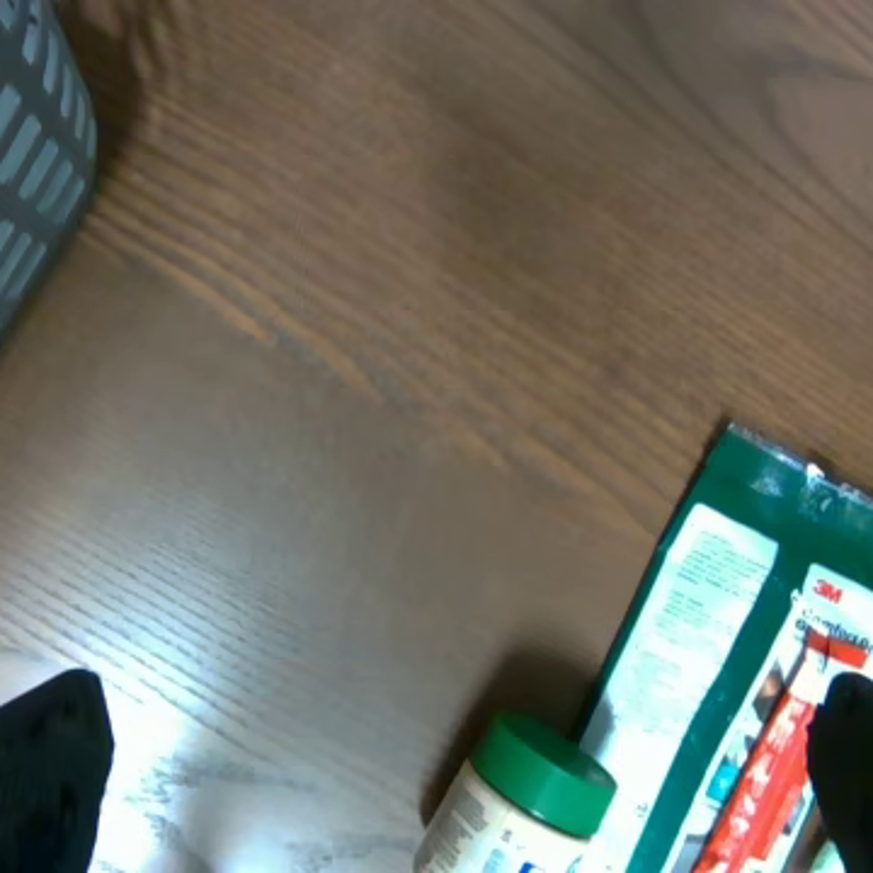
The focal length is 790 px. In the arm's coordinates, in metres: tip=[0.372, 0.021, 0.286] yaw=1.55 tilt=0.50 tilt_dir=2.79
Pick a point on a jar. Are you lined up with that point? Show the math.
Jar: pixel (522, 813)
Going straight down, the gripper lands at: (345, 513)
Offset right in the picture ≈ 0.074 m
Offset up in the picture ≈ -0.124 m
Picture right, in the arm's axes = (cos(yaw), sin(yaw)) = (cos(1.55), sin(1.55)) = (0.021, 1.000)
Picture up, in the arm's axes = (-sin(yaw), cos(yaw)) = (-1.000, 0.021)
Move = offset right · picture right + offset up · picture up = 0.074 · (0.021, 1.000) + (-0.124) · (-1.000, 0.021) = (0.126, 0.071) m
New position = tip + move = (0.372, 0.021) + (0.126, 0.071) = (0.498, 0.092) m
Distance to move = √(0.126² + 0.071²) = 0.145 m
Lined up (within 0.02 m)? 0.145 ≥ 0.02, so no
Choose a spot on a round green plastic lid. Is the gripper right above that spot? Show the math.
Round green plastic lid: pixel (532, 765)
Going straight down, the gripper lands at: (345, 513)
Offset right in the picture ≈ 0.078 m
Offset up in the picture ≈ -0.104 m
Picture right, in the arm's axes = (cos(yaw), sin(yaw)) = (cos(1.55), sin(1.55)) = (0.021, 1.000)
Picture up, in the arm's axes = (-sin(yaw), cos(yaw)) = (-1.000, 0.021)
Move = offset right · picture right + offset up · picture up = 0.078 · (0.021, 1.000) + (-0.104) · (-1.000, 0.021) = (0.106, 0.076) m
New position = tip + move = (0.372, 0.021) + (0.106, 0.076) = (0.478, 0.097) m
Distance to move = √(0.106² + 0.076²) = 0.130 m
Lined up (within 0.02 m)? 0.130 ≥ 0.02, so no
